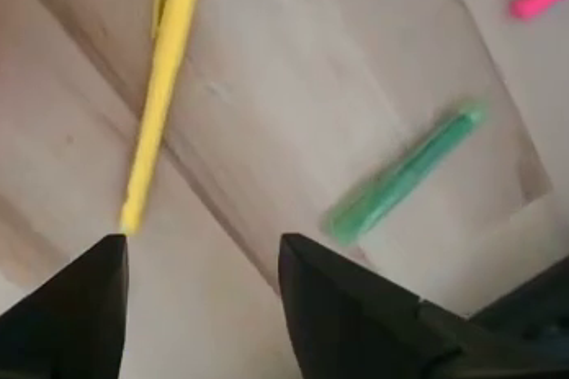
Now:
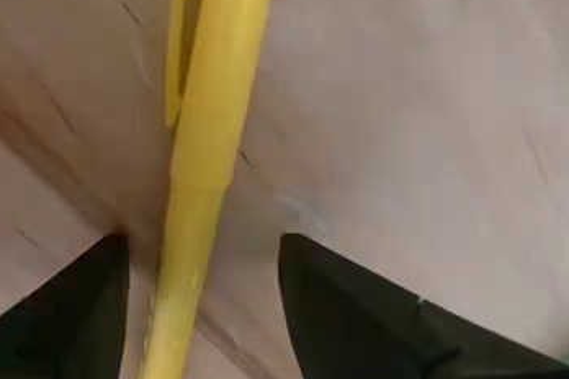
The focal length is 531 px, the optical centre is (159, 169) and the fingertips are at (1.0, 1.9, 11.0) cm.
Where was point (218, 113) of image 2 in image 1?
[176, 32]
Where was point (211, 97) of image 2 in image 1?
[174, 24]
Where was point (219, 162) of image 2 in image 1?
[177, 56]
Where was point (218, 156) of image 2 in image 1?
[176, 53]
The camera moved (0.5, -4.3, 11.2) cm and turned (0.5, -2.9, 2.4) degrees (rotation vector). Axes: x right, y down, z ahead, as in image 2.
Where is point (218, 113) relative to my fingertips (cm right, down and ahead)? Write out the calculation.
Match in image 1: (176, 32)
Lens distortion: small
With the camera's turn undone = (176, 32) rotated by (-0.5, 2.9, -2.4) degrees = (197, 35)
Parallax in y = 35 - 113 = -78 px
Pixels from centre = 35 - 169 = -134 px
Depth = (focal length · move down - pixels from centre · move ahead) / parallax = (531 · (-4.3) - (-134) · 11.2) / (-78) = (-2283.3 - (-1500.8)) / (-78) = -782.5 / (-78) = 10.0 cm
Right of the camera = (x - centre x) · depth / focal length = (218 - 159) · 10.0 / 531 = 1.1 cm
Down from the camera = (y - centre y) · depth / focal length = (113 - 169) · 10.0 / 531 = -1.1 cm
From the fingertips = (right, down, depth) - fingertips = (1.1, -1.1, 10.0) - (1.0, 1.9, 11.0) = (0.1, -3.0, -1.0) cm
Between the fingers? no
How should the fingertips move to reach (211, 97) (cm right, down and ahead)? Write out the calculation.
Match in image 1: (174, 24)
Lens distortion: small
With the camera's turn undone = (174, 24) rotated by (-0.5, 2.9, -2.4) degrees = (195, 28)
Parallax in y = 28 - 97 = -69 px
Pixels from centre = 28 - 169 = -141 px
Depth = (focal length · move down - pixels from centre · move ahead) / parallax = (531 · (-4.3) - (-141) · 11.2) / (-69) = (-2283.3 - (-1579.2)) / (-69) = -704.1 / (-69) = 10.2 cm
Right of the camera = (x - centre x) · depth / focal length = (211 - 159) · 10.2 / 531 = 1.0 cm
Down from the camera = (y - centre y) · depth / focal length = (97 - 169) · 10.2 / 531 = -1.4 cm
From the fingertips = (right, down, depth) - fingertips = (1.0, -1.4, 10.2) - (1.0, 1.9, 11.0) = (0.0, -3.3, -0.8) cm
Between the fingers? no
